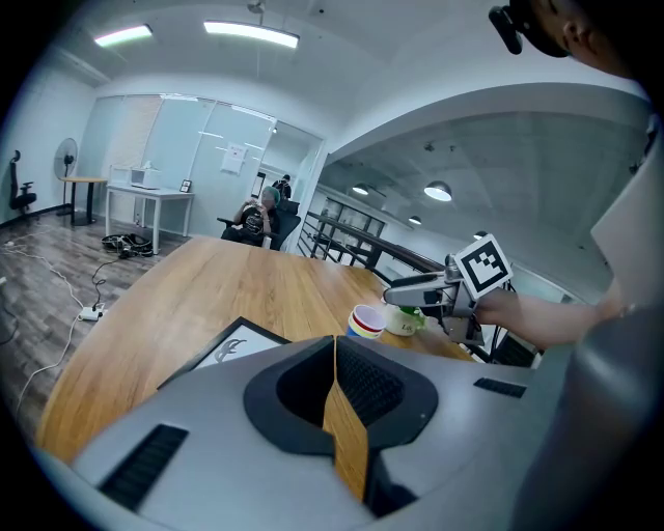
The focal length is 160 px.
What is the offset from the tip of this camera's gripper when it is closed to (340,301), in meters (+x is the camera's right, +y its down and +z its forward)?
(0.019, 0.082, 0.426)

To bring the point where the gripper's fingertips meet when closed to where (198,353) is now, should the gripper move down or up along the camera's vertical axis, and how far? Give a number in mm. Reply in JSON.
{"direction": "down", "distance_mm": 91}

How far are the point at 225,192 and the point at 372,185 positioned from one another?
498.6 centimetres

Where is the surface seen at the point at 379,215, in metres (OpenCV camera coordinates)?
(1.881, -1.940, 6.109)

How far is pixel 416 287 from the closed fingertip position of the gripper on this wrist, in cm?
16.3

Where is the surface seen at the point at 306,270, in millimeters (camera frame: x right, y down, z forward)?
(-118, 34, 688)

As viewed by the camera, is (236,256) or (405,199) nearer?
(236,256)

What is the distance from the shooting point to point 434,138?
7.717 feet

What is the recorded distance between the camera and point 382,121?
1348 mm

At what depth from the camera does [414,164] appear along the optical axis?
11.820 ft

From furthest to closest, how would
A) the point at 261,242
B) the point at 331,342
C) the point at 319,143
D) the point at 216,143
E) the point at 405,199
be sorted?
1. the point at 405,199
2. the point at 319,143
3. the point at 216,143
4. the point at 261,242
5. the point at 331,342

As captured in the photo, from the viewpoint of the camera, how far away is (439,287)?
0.202 meters

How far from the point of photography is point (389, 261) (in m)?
6.620

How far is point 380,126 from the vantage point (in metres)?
1.373

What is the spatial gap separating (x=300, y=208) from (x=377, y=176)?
409.2 centimetres

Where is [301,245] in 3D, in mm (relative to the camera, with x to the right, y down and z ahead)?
(-714, -392, 3477)

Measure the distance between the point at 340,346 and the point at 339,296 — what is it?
477mm

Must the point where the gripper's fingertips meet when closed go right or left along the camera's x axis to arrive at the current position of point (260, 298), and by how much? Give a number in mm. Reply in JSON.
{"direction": "left", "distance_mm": 202}

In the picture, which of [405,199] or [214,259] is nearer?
[214,259]

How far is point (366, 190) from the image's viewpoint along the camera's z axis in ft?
16.386

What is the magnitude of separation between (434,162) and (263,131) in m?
3.844

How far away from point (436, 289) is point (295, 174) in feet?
11.986

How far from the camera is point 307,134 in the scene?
239.7 centimetres

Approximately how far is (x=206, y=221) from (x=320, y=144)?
2514 millimetres

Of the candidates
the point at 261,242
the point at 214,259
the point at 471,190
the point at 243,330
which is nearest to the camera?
the point at 243,330

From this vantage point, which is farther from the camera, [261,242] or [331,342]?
[261,242]

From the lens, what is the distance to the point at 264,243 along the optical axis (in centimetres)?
139.7
